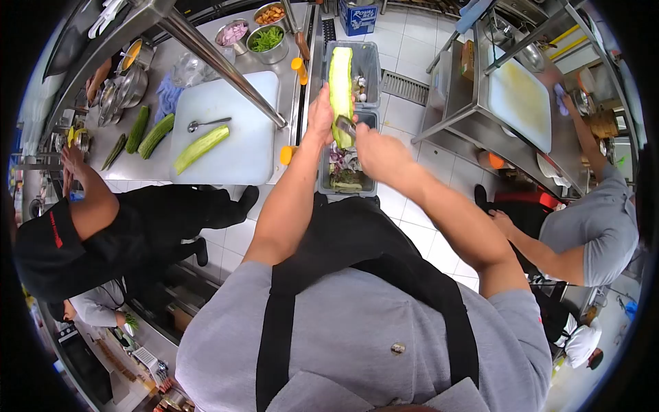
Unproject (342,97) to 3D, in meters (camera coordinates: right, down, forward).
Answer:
(0.021, -0.203, 0.403)

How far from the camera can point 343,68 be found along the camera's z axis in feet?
1.259

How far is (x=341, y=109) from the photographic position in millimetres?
410

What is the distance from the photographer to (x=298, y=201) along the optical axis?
38.0 centimetres

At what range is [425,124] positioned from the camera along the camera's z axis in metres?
1.266

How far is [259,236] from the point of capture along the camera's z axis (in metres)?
0.340

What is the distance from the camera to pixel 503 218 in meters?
0.585

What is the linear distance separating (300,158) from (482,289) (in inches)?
15.26

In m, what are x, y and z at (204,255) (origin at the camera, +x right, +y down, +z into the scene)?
(-1.037, 0.475, 1.434)

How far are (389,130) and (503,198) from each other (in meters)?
1.073

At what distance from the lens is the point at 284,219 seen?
1.183 feet

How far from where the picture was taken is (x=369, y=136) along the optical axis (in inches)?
13.73

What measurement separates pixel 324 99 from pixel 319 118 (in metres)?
0.041

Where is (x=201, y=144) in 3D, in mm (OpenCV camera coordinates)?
(-392, -155, 528)

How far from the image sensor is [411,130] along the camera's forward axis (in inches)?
52.24
